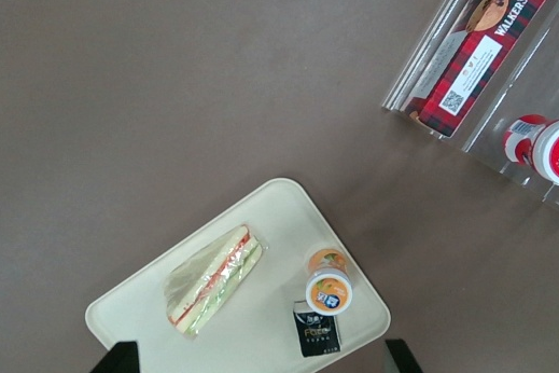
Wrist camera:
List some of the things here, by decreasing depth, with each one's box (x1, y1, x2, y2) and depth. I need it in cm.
wrapped sandwich: [164, 225, 263, 336], 55.4 cm
orange and white bottle: [306, 249, 353, 316], 48.3 cm

